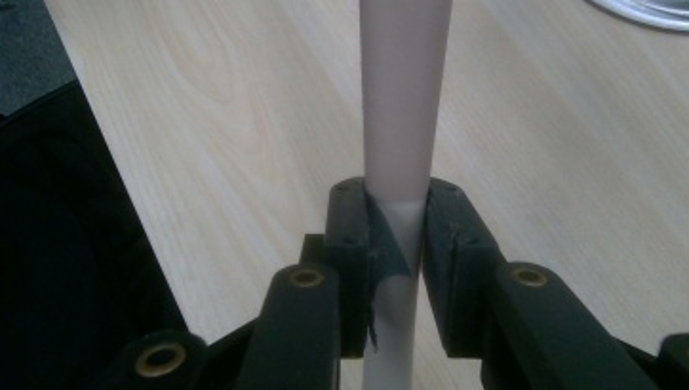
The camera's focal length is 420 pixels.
Looking at the handle seen at (406,69) and the spot at (332,4), what sits nearer the lens is the handle seen at (406,69).
The depth of the spot at (284,231) is 7.2 inches.
The 3D distance between the handle seen at (406,69) and the spot at (16,67) comes to 53.5 inches.
The spot at (314,282) has a depth from the camera of 2.7 inches.
Of the spot at (198,189) and the spot at (657,330), nearest the camera position is the spot at (657,330).
The range from the camera to the spot at (181,274) is 7.4 inches.
In the real scene, the spot at (181,274) and the spot at (332,4) are separated by 5.8 inches, point to point.
